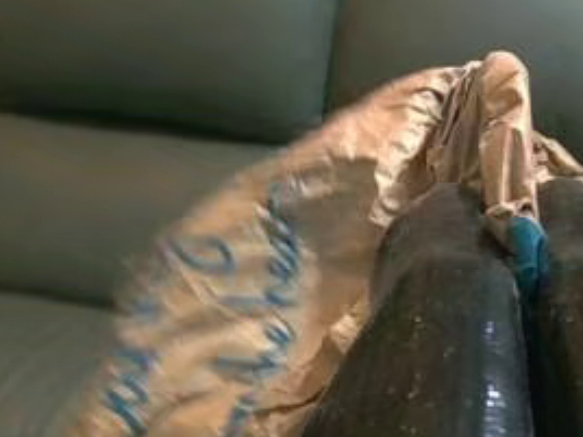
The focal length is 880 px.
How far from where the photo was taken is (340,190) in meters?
0.134

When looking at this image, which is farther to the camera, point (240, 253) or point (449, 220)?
point (240, 253)

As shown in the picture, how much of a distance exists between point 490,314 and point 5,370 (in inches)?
38.13

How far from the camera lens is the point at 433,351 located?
63mm

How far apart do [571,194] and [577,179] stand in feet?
0.048

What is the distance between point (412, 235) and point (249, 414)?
39mm

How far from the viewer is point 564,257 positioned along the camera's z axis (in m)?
0.075

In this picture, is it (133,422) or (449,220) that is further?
(133,422)

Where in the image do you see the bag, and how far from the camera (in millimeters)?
[253, 355], 123 millimeters

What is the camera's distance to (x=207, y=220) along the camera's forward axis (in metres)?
0.140

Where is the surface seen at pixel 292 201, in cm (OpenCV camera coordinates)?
(0.0, -0.3, 13.7)

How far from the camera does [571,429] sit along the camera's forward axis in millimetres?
62

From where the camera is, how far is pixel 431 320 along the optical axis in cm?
6.6

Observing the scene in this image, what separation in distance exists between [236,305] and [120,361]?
1.7 cm

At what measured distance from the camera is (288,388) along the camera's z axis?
4.65 inches

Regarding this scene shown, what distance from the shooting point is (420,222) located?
0.095 m

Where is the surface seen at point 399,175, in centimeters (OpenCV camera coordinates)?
(1.6, -0.6, 13.2)
